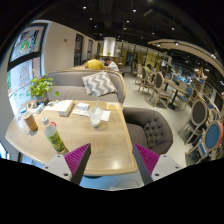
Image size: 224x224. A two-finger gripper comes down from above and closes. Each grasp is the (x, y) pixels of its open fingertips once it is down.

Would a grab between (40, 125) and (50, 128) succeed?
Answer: Yes

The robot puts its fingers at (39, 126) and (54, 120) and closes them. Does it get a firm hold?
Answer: Yes

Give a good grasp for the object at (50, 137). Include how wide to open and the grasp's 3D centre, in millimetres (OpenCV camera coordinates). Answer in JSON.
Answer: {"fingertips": [[42, 129], [52, 123]], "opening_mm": 52, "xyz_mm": [-254, 59, 269]}

